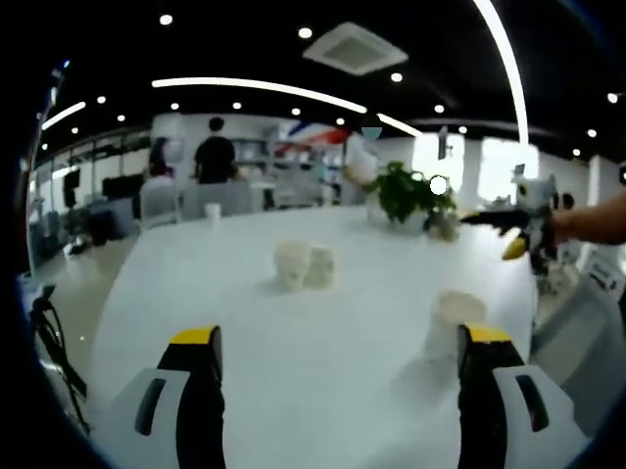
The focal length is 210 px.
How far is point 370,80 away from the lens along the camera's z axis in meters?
3.025

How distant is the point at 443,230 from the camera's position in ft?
2.520

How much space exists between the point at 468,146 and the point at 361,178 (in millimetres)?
4820

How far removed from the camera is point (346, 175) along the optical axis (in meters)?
1.588

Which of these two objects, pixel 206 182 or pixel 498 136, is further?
pixel 498 136

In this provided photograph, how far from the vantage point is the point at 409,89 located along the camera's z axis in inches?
119.04

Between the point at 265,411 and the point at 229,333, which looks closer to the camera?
the point at 265,411

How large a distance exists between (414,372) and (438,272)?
1.177ft

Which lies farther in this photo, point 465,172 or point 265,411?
point 465,172

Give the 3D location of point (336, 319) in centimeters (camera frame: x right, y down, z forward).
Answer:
(3.7, 14.2, 32.6)

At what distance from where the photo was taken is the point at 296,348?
263 mm

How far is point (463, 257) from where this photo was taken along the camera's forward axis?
58.3 cm

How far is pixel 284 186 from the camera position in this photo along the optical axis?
2870 mm

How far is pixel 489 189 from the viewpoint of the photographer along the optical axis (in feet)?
12.171

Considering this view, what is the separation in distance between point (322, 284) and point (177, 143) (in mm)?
3021

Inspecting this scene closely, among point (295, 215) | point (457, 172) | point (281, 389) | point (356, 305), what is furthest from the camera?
point (457, 172)

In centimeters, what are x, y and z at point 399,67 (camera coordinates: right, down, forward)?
(125.9, -267.0, 228.8)

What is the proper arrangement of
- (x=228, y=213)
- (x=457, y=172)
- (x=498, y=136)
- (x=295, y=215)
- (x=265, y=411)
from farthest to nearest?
(x=457, y=172), (x=498, y=136), (x=228, y=213), (x=295, y=215), (x=265, y=411)

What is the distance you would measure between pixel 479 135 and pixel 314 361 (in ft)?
20.058

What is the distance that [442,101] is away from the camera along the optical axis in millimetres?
3082

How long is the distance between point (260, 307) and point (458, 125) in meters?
5.905

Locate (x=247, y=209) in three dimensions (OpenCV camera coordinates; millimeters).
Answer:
(-420, -162, 1281)

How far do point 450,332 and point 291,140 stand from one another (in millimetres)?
5827
